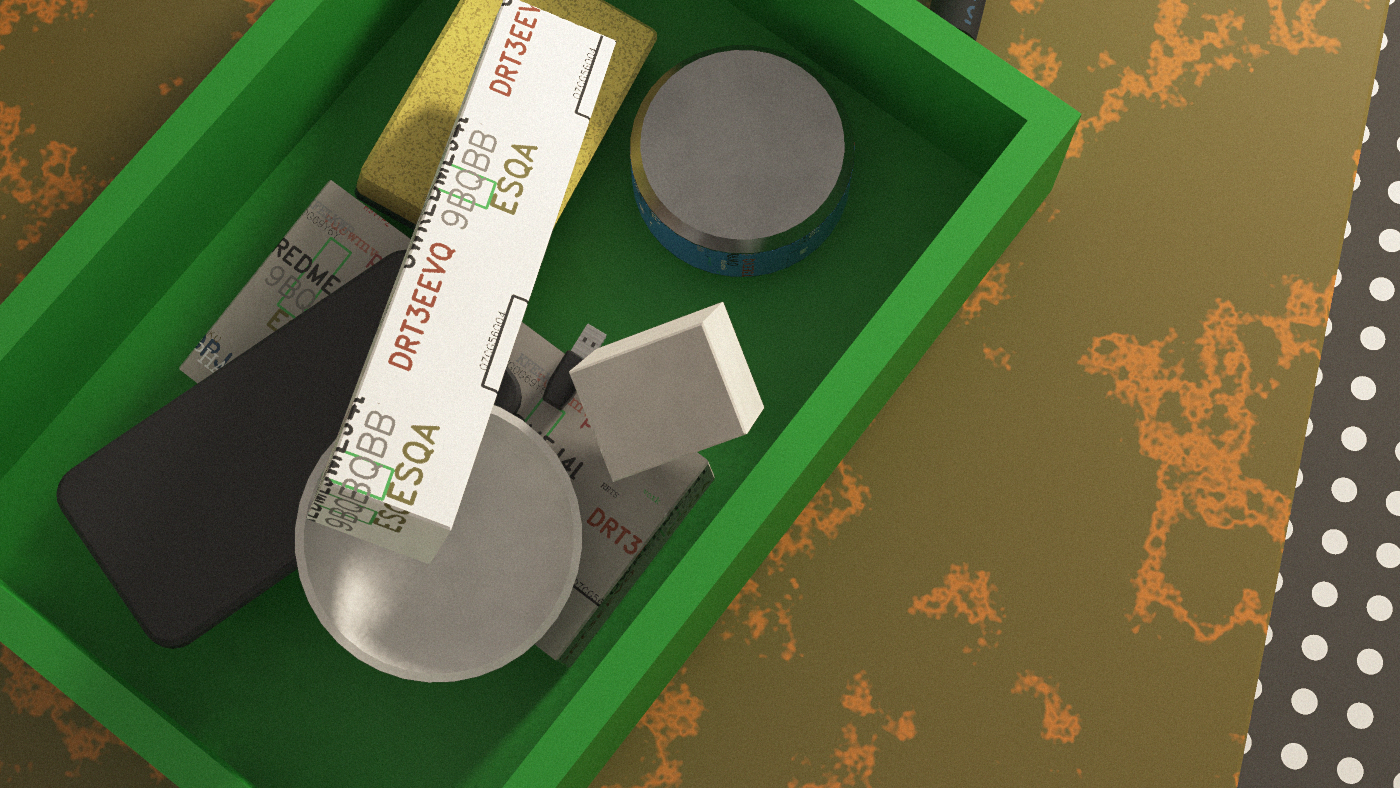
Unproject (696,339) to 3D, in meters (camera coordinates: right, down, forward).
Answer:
(-0.001, -0.018, 0.757)

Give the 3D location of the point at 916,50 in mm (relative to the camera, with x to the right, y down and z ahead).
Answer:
(79, -126, 837)

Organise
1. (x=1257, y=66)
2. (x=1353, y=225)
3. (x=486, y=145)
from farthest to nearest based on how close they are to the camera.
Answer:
(x=1353, y=225)
(x=1257, y=66)
(x=486, y=145)

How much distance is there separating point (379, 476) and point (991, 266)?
0.908 ft

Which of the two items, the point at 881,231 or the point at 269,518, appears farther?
the point at 881,231

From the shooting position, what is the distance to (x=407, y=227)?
0.89 m

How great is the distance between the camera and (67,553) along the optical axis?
85.3cm

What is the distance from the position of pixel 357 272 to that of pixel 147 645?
0.16 metres

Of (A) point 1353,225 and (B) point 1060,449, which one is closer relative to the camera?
(B) point 1060,449

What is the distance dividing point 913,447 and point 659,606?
0.468 feet

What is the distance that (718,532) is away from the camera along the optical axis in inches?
30.76

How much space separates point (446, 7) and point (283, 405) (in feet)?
0.64

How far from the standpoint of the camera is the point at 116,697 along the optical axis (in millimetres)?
766

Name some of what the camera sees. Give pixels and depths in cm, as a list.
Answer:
- phone (229, 468): 80.6 cm
- bowl (471, 577): 80.7 cm

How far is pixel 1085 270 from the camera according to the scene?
0.89 meters

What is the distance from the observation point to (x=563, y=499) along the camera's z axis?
796mm

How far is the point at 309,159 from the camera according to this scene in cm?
89.8

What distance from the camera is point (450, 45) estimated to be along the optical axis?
0.86 m
